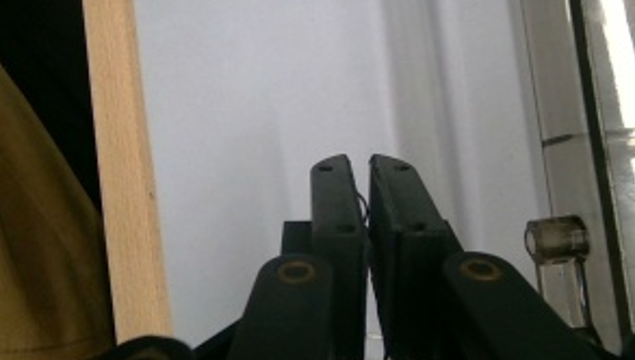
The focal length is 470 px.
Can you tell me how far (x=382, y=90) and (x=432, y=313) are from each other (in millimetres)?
92

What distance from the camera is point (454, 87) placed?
6.08 inches

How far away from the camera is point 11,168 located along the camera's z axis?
0.673ft

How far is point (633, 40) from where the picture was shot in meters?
0.154

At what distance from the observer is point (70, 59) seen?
242mm

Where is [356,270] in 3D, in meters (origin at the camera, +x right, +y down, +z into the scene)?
(0.006, 0.015, 0.078)

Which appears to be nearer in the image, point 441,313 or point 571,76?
point 441,313

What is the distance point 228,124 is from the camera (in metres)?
0.155

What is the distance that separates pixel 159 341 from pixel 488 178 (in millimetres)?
122

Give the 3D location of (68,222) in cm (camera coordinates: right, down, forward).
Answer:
(-10.9, 1.8, 20.7)

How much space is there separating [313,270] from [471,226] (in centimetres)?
9.6

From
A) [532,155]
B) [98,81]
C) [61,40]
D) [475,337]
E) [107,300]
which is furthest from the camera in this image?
[61,40]

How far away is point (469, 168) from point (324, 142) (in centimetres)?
4.8

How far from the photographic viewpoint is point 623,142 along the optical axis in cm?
15.4

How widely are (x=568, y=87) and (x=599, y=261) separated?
0.241 feet

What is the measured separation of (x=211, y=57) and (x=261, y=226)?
58mm

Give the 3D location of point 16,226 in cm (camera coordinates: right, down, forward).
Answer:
(-12.2, 1.9, 19.1)

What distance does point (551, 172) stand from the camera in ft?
0.504

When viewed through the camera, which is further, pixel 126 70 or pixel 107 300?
pixel 107 300

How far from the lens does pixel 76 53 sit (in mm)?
243

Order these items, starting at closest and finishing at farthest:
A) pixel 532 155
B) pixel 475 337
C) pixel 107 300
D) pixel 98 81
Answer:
pixel 475 337 < pixel 532 155 < pixel 98 81 < pixel 107 300

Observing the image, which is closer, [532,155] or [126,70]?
[532,155]

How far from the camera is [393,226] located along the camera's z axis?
79mm
